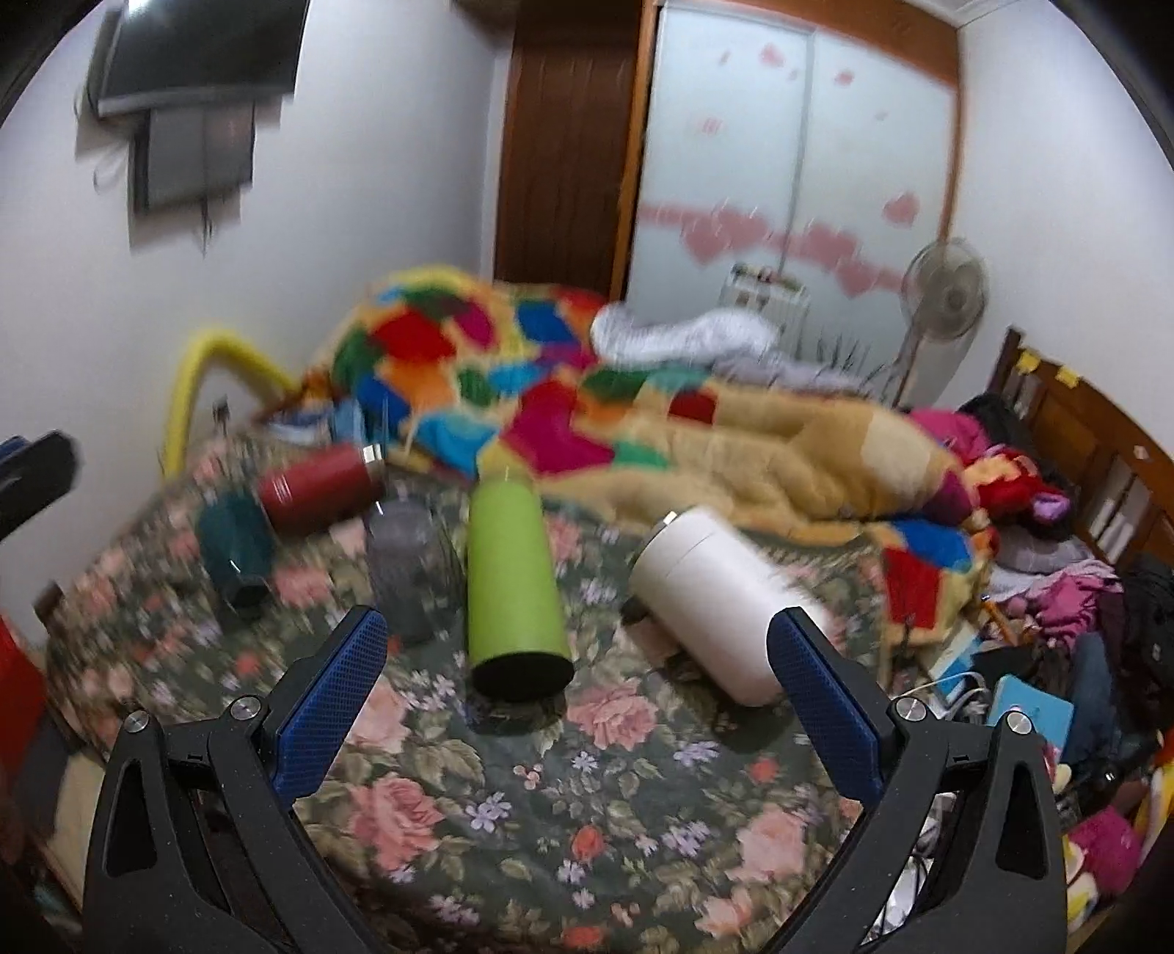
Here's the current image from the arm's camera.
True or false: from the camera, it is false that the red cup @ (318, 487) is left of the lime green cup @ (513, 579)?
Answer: false
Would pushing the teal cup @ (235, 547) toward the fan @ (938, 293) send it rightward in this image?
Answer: yes
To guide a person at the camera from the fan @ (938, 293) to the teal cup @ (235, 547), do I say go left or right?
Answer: left
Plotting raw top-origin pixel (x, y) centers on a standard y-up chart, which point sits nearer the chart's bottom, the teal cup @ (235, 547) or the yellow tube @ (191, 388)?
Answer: the yellow tube
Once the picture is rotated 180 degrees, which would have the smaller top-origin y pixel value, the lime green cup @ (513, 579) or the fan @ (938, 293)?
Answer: the lime green cup
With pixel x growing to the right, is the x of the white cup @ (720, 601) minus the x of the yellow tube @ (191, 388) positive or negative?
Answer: positive
